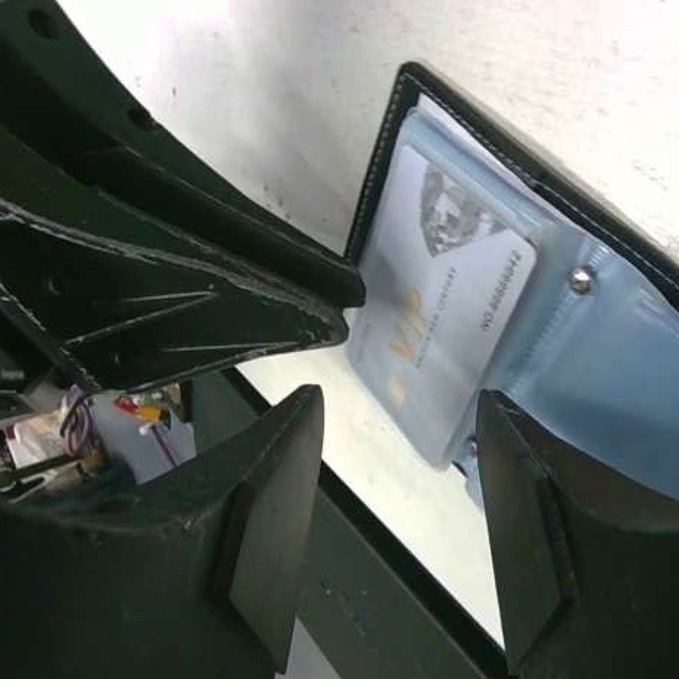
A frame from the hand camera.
If I push the card holder at (606,361) from its left side, will it move away from the centre or toward the centre of the photo?
Answer:
away from the centre
The white credit card at (447,270) sits toward which compass direction, east or west, if this photo was taken with the camera level and looking south?
Answer:
west
